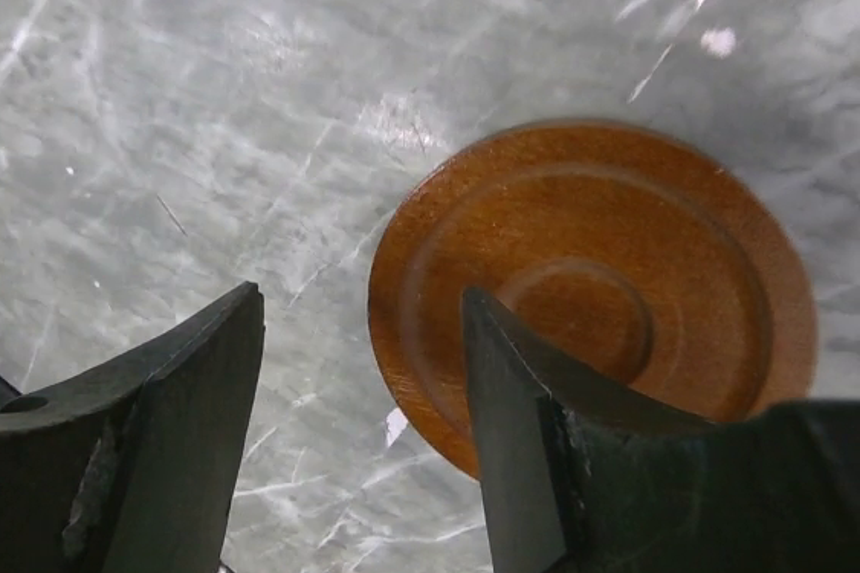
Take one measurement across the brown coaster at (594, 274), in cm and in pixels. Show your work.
Real span ≈ 10.6 cm
Opposite edges: (369, 329), (786, 238)
Apparent span = √((786 − 369)² + (329 − 238)²) = 427 px
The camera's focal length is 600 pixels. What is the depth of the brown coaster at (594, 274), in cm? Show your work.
Depth = focal length × real span / apparent span = 600 × 10.6 / 427 = 14.9 cm
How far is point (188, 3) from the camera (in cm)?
18.1
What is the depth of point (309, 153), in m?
0.18
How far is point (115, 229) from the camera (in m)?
0.22
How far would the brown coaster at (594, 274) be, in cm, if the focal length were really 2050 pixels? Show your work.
Depth = focal length × real span / apparent span = 2050 × 10.6 / 427 = 50.9 cm
